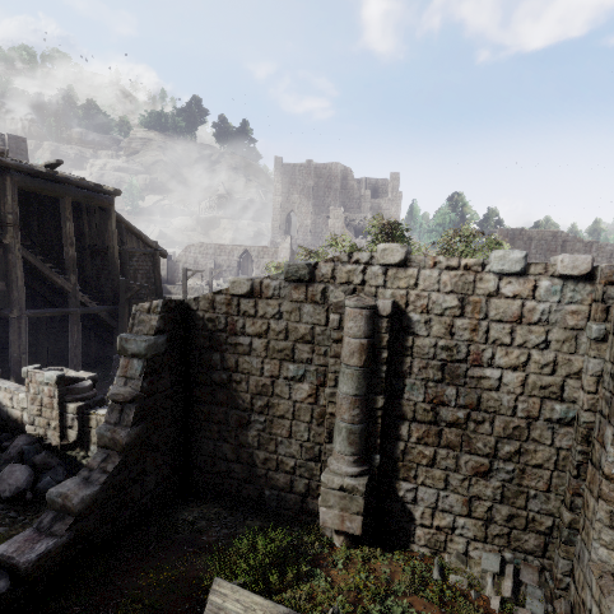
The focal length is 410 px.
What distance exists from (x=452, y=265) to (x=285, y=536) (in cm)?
681

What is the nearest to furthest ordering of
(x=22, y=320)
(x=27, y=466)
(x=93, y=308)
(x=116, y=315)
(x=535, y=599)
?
(x=535, y=599) < (x=27, y=466) < (x=22, y=320) < (x=93, y=308) < (x=116, y=315)

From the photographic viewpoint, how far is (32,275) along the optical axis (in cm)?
1935

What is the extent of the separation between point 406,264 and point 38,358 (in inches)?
724

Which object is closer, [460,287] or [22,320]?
[460,287]

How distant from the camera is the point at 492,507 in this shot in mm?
8049

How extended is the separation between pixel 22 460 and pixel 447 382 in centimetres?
1165

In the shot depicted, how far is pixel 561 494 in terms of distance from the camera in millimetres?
7517

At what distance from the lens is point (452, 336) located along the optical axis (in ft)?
26.9

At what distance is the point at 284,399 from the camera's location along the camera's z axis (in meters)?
9.77

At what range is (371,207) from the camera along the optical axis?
66.1 meters

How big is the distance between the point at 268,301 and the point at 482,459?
5875 millimetres

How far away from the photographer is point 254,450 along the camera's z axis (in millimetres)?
10200

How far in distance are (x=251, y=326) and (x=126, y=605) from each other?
5845 mm

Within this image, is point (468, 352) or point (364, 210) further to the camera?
point (364, 210)

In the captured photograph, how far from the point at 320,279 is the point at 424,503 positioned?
18.1 ft

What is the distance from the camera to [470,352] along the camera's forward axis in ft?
26.5

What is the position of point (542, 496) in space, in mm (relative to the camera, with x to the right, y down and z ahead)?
(4773, 3833, 7657)

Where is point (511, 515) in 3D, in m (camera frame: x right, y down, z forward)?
(4.27, 4.34, 7.90)

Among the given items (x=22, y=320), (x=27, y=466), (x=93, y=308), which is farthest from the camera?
(x=93, y=308)

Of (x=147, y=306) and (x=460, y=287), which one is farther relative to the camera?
(x=147, y=306)

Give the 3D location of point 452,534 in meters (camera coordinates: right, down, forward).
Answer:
(3.21, 4.99, 8.40)

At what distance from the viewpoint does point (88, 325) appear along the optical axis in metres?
21.8
